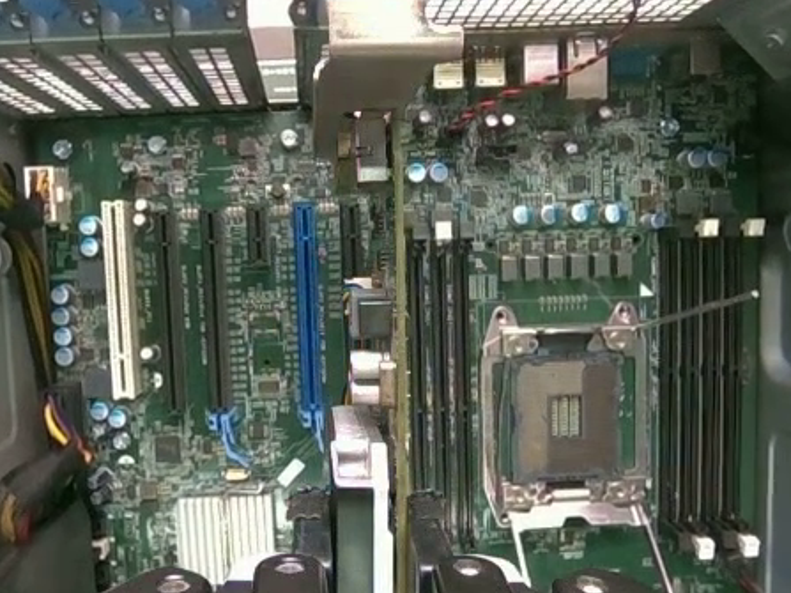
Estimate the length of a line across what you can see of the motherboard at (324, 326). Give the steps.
Real span ≈ 31.9 cm
Edge pixels: (53, 322), (755, 334)
Span in pixels = √((755 - 53)² + (334 - 322)²) = 702 px
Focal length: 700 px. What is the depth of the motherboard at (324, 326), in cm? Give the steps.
Distance = focal length × real span / span in pixels = 700 × 31.9 / 702 = 31.8 cm
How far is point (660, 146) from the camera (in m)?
0.31
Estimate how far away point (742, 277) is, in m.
0.31
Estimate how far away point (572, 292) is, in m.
0.32
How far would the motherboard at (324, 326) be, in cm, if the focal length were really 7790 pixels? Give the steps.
Distance = focal length × real span / span in pixels = 7790 × 31.9 / 702 = 354.0 cm
